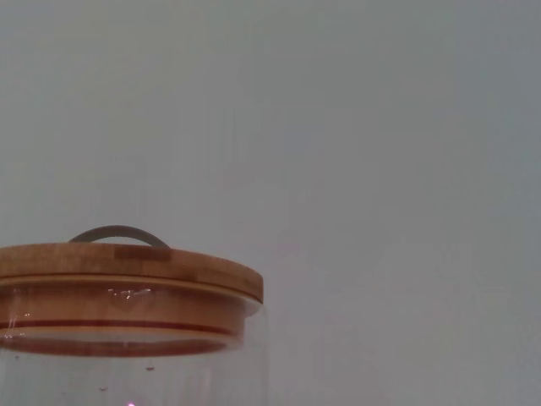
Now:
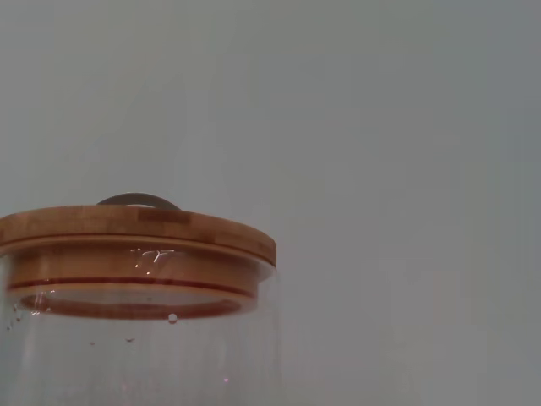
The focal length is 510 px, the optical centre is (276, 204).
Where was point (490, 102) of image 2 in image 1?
[482, 130]
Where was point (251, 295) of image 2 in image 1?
[236, 334]
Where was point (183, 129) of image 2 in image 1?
[170, 158]
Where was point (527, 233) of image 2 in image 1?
[522, 263]
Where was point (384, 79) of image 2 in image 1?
[374, 107]
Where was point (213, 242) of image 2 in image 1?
[195, 280]
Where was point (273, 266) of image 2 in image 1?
[260, 302]
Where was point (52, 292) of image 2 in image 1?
[23, 335]
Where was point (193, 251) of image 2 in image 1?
[174, 290]
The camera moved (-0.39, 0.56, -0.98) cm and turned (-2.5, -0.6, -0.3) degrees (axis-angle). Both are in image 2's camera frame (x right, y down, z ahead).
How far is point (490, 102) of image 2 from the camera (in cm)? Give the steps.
Same point in image 1: (482, 130)
Lens distortion: small
With the camera's turn undone = (482, 130) rotated by (2.5, 0.6, 0.3) degrees = (490, 108)
Shift in y = 108 - 102 = 6 px, too small to triangulate
Depth by eye: about 38.3 cm
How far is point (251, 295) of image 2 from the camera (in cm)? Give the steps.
Same point in image 1: (236, 334)
Lens distortion: small
With the camera's turn undone = (236, 334) rotated by (2.5, 0.6, 0.3) degrees = (241, 310)
Shift in y = 310 - 295 = 15 px
Pixels from centre = 310 - 204 = 106 px
Depth = (focal length * move down - pixels from centre * move ahead) / shift = (510 * 0.56 - 106 * (-0.98)) / 15 = (285.6 - (-103.88)) / 15 = 389.48 / 15 = 26.0 cm
